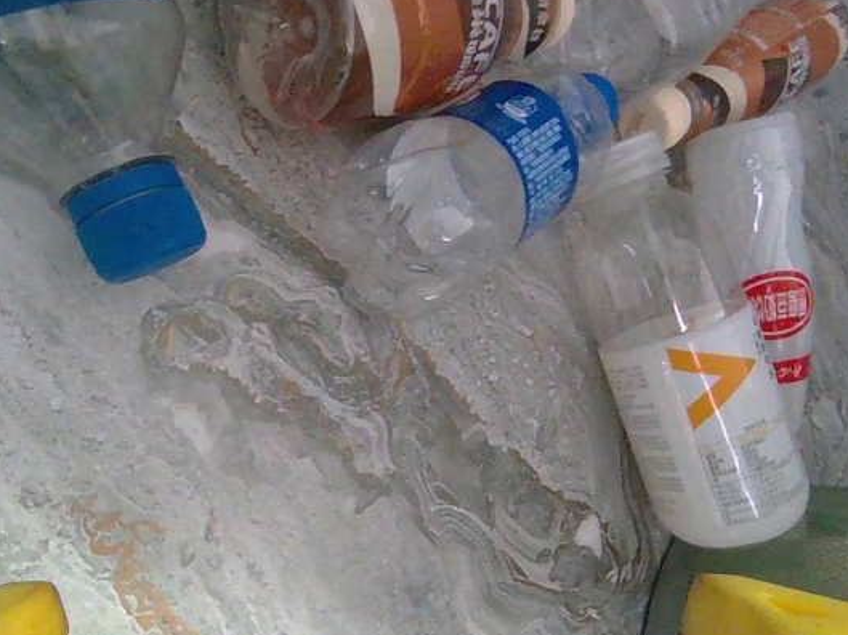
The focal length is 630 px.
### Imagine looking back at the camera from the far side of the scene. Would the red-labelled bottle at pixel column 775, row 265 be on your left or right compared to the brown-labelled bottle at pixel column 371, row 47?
Left.

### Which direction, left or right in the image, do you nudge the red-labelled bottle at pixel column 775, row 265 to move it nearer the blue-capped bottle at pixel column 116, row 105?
Left.

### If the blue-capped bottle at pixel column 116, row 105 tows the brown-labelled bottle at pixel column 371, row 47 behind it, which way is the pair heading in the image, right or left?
Left.

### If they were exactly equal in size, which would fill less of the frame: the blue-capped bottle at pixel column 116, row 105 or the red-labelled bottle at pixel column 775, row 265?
The red-labelled bottle.

